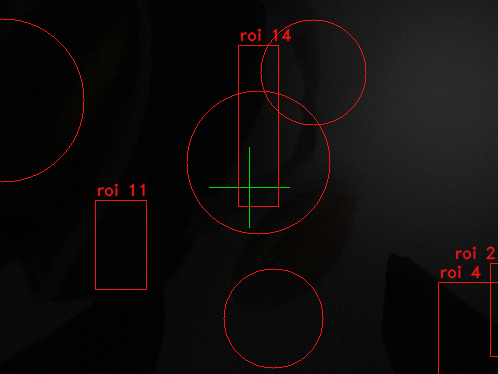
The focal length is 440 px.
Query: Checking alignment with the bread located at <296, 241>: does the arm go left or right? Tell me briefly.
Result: Right, no doubt.
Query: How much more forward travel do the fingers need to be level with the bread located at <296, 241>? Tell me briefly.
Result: It's 16.6 cm.
